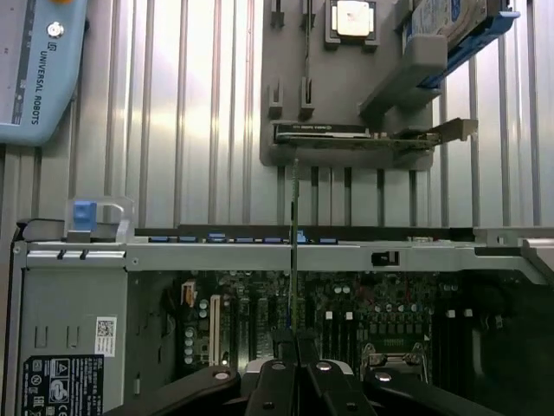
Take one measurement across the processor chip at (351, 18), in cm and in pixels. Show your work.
True size ≈ 4.5 cm
Edges: (336, 18), (373, 18)
Apparent size = 373 − 336 = 37 px
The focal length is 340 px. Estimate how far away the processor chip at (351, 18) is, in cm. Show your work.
Distance = focal length × true size / apparent size = 340 × 4.5 / 37 = 41.4 cm
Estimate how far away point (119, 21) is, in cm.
40.0
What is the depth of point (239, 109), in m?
0.402
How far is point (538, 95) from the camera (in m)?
0.430
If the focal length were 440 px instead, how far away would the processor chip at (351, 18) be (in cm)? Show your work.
Distance = focal length × true size / apparent size = 440 × 4.5 / 37 = 53.5 cm
